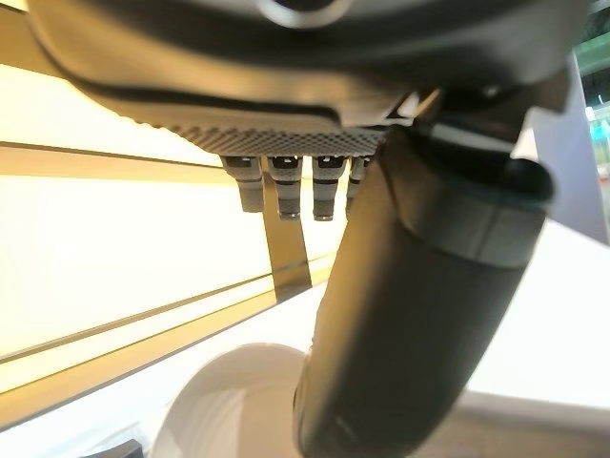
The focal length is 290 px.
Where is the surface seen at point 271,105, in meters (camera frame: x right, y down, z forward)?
(-0.010, -0.028, 0.059)

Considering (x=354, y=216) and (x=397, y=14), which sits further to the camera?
(x=354, y=216)

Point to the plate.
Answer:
[229, 401]

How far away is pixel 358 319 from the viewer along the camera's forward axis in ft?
0.22

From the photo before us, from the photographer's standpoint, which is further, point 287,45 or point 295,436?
point 295,436

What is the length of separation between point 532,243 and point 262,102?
0.06m

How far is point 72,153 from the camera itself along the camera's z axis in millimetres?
402

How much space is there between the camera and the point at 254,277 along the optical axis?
0.68 meters

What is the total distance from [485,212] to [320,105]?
3.8 centimetres

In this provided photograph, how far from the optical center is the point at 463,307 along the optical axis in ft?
0.20

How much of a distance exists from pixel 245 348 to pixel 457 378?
6.28 inches

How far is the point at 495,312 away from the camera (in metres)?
0.06

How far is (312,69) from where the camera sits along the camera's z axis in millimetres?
48

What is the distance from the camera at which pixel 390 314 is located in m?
0.06

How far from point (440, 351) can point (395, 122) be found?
0.169 feet

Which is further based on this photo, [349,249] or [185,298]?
[185,298]

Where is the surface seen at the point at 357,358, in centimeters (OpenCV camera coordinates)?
(0.9, 2.7, 7.0)

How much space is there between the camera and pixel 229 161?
117 millimetres
